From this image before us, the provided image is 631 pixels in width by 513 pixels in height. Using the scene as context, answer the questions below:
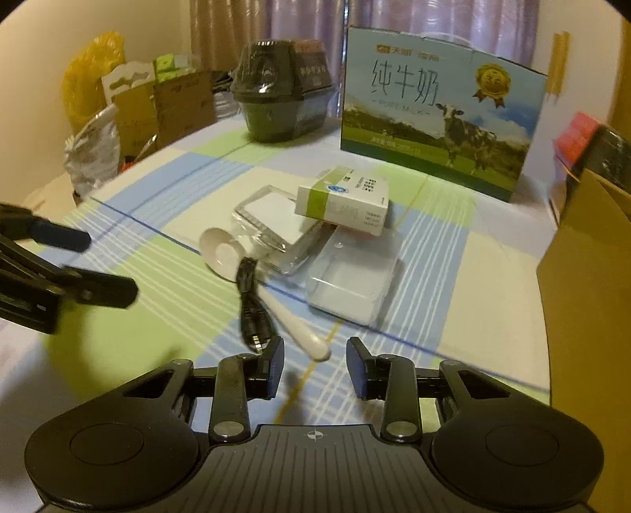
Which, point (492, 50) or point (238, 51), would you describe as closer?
point (492, 50)

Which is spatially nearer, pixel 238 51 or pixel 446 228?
pixel 446 228

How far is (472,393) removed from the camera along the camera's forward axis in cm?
7.4

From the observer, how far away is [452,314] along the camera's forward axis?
8.59 inches

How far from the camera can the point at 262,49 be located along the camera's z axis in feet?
1.094

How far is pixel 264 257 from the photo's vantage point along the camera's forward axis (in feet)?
0.785

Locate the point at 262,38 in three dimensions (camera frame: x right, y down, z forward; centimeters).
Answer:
(-25.7, -116.7, 111.2)

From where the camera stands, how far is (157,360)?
0.181m

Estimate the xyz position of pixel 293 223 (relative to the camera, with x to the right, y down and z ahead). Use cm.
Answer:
(-1.8, -4.1, 24.2)

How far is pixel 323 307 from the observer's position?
8.62 inches

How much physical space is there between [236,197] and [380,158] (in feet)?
0.729

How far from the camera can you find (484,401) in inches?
2.42

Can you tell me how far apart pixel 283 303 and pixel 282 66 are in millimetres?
348

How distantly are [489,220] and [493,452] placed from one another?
1.123 feet

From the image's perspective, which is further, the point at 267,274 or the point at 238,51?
the point at 238,51

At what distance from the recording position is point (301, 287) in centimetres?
23.8

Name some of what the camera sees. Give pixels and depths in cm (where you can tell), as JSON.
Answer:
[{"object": "clear plastic case", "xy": [355, 279]}, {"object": "white card", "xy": [271, 221], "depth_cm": 23.6}, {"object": "coiled black cable", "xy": [252, 304]}, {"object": "white spoon", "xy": [220, 253], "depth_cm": 25.8}, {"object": "white-and-green box", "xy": [342, 201], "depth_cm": 21.8}, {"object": "milk carton", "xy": [438, 111], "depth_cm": 32.3}]

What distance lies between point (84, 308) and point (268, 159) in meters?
0.313
